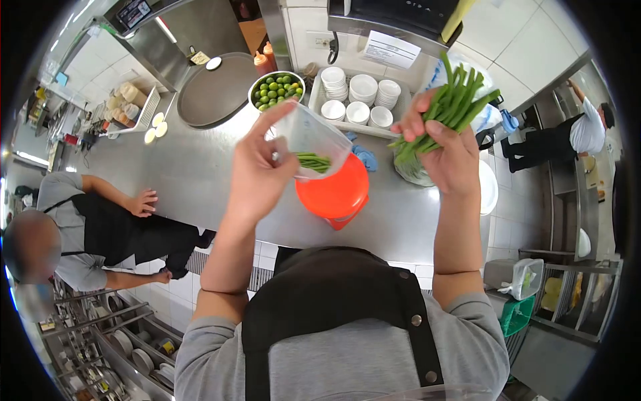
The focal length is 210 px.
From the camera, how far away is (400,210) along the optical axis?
2.099 ft

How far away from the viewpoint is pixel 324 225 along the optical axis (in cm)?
65.3

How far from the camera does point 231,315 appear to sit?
25.8 centimetres

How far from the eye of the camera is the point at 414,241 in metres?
0.631

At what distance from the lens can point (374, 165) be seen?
1.982 feet

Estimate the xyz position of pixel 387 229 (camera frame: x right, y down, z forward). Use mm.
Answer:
(238, 78, 657)

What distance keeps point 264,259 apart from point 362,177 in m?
1.208

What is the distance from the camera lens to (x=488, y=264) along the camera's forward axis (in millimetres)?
1425

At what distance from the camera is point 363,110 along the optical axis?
1.902 ft

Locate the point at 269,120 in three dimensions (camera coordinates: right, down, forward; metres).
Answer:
(-0.054, -0.099, 0.219)

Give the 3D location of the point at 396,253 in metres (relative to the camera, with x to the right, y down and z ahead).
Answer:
(0.273, 0.161, 0.650)

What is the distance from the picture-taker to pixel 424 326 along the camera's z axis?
18.8 cm

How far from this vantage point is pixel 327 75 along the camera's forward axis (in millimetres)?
566
